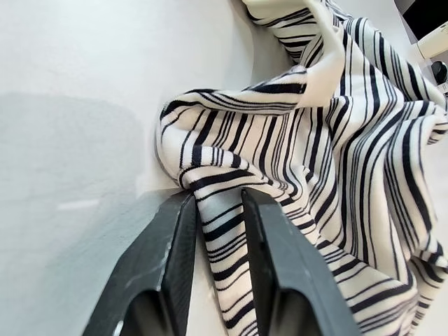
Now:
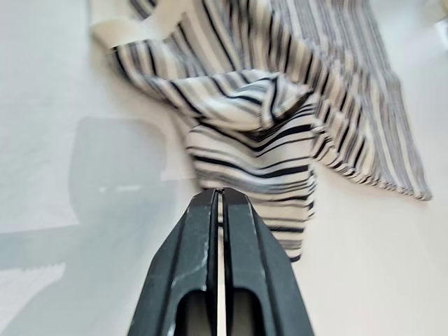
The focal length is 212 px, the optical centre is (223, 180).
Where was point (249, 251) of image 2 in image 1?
on the gripper
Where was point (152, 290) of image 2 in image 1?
on the gripper
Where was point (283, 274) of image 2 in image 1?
on the gripper
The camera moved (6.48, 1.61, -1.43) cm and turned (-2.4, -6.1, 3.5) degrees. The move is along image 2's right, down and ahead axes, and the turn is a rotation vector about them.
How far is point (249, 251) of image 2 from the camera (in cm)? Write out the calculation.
In image 1: it moves with the camera, so can't triangulate
Estimated depth ~ 6.2 cm
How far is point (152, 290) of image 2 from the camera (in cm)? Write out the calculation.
In image 1: it moves with the camera, so can't triangulate
Estimated depth ~ 5.7 cm
